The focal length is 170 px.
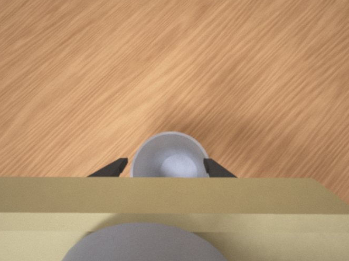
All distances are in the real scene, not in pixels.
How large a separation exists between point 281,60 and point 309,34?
7.4cm

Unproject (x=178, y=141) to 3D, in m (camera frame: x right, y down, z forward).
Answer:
(0.005, 0.014, 0.221)

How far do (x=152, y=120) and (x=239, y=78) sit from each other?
0.167 m

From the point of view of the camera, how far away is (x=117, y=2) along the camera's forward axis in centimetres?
38.8

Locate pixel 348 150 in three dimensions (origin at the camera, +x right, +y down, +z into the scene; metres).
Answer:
(0.245, 0.029, 0.242)

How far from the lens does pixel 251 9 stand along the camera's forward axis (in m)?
0.332

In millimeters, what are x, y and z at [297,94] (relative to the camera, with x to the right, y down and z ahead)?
(195, -57, 274)

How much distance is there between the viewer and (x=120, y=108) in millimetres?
313

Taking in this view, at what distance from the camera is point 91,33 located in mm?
374

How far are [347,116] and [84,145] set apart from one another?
1.375ft

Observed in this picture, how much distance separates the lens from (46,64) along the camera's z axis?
0.368 meters

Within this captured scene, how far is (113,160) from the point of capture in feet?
0.947

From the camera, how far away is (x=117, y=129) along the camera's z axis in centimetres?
30.3

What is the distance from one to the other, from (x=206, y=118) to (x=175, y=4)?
0.266 m

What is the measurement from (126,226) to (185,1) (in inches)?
17.05

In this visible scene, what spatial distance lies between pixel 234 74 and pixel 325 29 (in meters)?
0.178

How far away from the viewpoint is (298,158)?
249 mm

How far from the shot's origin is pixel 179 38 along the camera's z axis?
1.104ft
